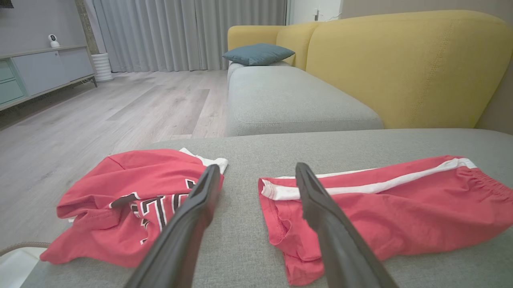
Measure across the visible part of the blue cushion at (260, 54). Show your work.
True size ≈ 61.9 cm
Opposite edges: (224, 54), (293, 54)
Size in pixels = 293 − 224 = 69 px
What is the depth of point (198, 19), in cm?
312.5
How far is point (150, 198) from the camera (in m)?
0.22
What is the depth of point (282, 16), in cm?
322.2
